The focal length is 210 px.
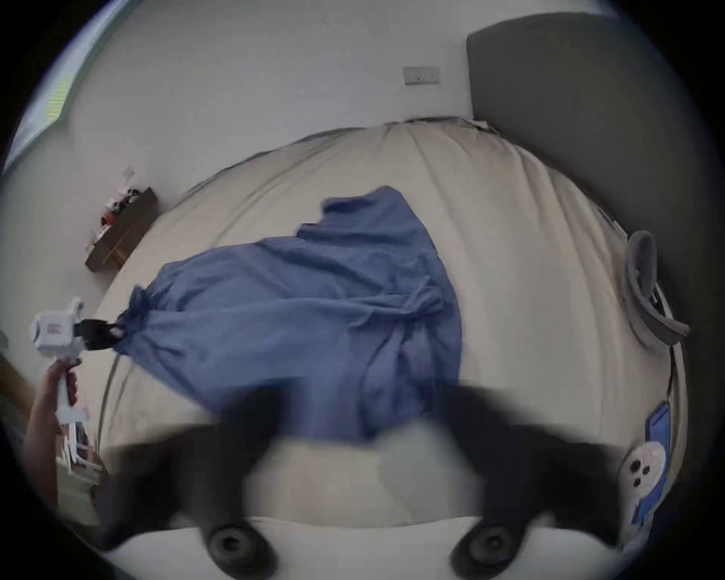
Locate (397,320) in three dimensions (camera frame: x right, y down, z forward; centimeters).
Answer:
(3.5, 2.9, 21.2)

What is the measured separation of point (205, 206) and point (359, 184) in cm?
55.3

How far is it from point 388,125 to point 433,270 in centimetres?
80.8

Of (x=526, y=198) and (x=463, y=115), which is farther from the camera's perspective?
(x=463, y=115)

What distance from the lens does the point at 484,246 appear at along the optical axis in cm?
24.4

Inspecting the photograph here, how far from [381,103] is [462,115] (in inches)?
16.93

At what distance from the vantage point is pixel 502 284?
208 millimetres

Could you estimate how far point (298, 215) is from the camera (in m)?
0.367

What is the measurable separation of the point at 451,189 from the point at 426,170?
0.095 m

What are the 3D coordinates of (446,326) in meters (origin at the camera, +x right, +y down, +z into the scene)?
(0.080, 0.034, 0.193)

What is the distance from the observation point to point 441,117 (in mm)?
765

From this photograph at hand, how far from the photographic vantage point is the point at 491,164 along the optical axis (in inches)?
14.99

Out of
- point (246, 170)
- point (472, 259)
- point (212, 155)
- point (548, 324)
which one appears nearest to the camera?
point (548, 324)

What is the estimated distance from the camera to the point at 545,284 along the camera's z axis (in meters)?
0.193

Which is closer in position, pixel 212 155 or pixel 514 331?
pixel 514 331

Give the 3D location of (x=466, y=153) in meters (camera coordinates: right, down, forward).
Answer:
(0.263, -0.347, 0.432)

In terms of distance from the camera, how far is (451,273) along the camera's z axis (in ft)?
0.753

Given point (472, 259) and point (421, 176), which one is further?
point (421, 176)

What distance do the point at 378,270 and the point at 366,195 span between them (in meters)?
0.176

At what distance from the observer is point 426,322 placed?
201 millimetres

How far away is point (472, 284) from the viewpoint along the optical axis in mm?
215

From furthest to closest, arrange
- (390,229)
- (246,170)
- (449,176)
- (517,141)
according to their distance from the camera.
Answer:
(246,170) > (517,141) > (449,176) > (390,229)

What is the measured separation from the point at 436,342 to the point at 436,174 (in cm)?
34.5
